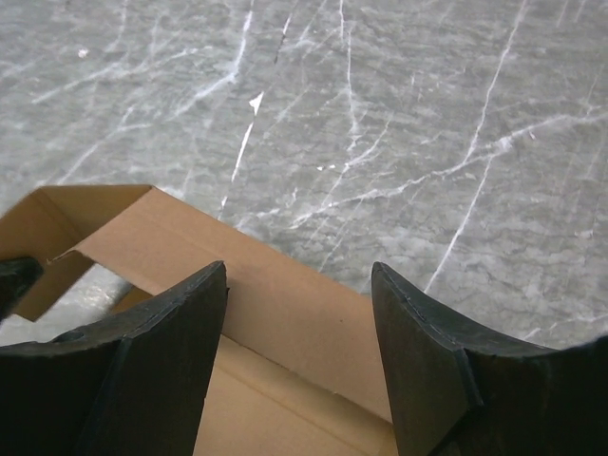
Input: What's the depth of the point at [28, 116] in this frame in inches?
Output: 12.7
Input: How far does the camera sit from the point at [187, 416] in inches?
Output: 4.1
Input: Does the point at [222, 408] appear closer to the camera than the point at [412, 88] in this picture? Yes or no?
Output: yes
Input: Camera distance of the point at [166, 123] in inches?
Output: 12.9
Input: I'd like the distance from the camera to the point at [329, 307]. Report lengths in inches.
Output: 6.4
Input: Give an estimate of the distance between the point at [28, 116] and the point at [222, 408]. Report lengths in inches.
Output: 11.7
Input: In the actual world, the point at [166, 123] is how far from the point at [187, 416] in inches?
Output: 11.1
